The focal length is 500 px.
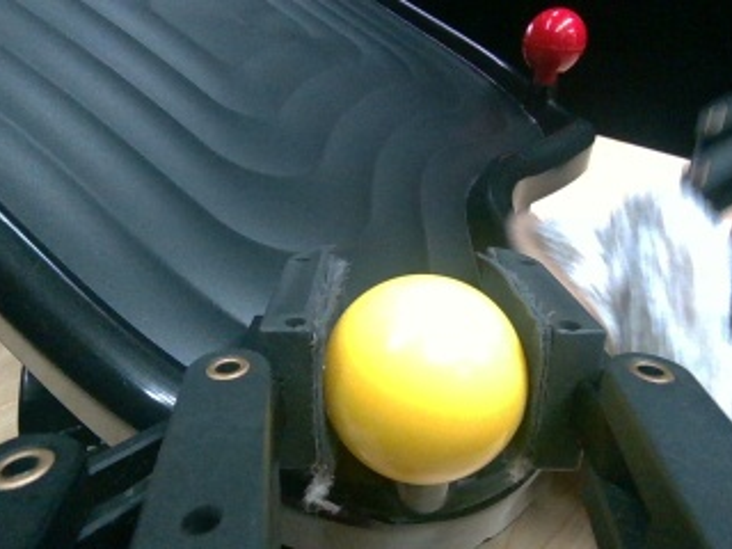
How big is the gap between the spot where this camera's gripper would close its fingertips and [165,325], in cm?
5.9

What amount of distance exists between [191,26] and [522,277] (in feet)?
0.71

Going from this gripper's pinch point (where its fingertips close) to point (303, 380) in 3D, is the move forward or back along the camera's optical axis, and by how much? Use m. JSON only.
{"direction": "back", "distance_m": 0.035}

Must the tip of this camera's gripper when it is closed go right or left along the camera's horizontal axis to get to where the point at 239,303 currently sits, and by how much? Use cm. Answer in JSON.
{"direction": "left", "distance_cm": 4.5}

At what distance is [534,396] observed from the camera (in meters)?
0.08

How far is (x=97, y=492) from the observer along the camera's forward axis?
0.06 meters

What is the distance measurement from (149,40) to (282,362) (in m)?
0.20

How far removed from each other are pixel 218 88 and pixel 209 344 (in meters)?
0.14

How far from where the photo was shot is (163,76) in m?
0.21

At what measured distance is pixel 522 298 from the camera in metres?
0.09

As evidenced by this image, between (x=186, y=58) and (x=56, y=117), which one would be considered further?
(x=186, y=58)

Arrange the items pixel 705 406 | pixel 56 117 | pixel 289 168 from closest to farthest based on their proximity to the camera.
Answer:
pixel 705 406 → pixel 56 117 → pixel 289 168

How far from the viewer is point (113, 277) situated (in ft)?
0.42

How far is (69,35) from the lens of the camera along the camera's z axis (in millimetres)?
198

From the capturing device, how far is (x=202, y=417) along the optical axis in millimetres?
63

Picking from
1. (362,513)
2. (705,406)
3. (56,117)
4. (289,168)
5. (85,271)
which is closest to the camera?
(705,406)

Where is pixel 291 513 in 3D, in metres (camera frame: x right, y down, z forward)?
(-0.013, 0.041, 0.085)

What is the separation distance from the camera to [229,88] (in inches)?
8.61

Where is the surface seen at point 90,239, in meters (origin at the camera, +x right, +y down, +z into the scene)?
(-0.076, -0.010, 0.135)

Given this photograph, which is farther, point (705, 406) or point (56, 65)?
point (56, 65)

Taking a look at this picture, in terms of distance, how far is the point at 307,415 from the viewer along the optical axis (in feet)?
0.26

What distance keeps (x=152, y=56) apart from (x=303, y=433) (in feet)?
0.64

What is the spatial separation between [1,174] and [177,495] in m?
0.13

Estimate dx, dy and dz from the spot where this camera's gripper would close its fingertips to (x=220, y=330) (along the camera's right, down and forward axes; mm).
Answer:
(-46, 7, 14)

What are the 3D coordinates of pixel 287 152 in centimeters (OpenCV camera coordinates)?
(-3.3, -5.1, 20.5)

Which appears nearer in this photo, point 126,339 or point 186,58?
point 126,339
